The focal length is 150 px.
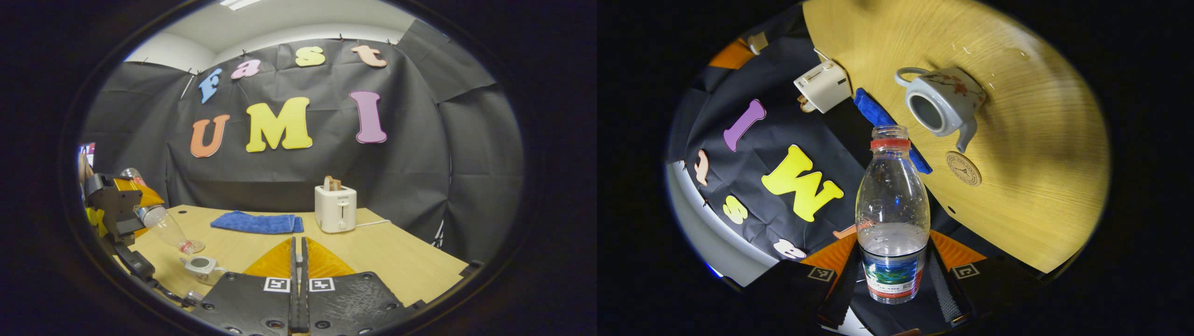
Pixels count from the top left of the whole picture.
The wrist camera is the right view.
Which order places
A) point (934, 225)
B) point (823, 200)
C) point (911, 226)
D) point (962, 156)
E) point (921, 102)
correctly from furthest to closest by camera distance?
point (934, 225) → point (823, 200) → point (962, 156) → point (921, 102) → point (911, 226)

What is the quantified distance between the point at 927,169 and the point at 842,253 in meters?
0.41

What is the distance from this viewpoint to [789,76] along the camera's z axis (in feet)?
1.34

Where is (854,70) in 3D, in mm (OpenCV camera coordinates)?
(-114, -315, 314)

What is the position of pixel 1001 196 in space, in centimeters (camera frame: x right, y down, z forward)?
(20.4, 5.6, 22.9)

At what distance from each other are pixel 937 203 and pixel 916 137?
1.757 feet

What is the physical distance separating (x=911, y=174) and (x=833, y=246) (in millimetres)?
89

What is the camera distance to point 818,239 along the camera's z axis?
680 mm

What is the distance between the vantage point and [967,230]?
2.460 feet

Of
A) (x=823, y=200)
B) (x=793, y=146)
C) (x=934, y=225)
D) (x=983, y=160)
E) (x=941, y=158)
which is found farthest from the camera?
(x=934, y=225)

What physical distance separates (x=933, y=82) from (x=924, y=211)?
11.2 centimetres

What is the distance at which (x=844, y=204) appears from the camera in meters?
0.64

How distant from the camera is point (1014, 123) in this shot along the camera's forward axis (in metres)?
0.11

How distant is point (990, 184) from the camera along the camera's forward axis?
24.0 centimetres

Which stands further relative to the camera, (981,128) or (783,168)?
(783,168)

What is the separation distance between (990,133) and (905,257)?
0.595 ft

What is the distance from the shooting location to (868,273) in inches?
3.72

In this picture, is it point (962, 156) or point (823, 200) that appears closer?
point (962, 156)

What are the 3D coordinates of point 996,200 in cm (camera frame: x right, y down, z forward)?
(21.3, 7.1, 25.4)

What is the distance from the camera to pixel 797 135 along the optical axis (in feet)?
1.67

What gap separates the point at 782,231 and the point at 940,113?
3.193 feet

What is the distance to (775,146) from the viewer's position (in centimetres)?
49.0

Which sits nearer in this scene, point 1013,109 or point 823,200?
point 1013,109
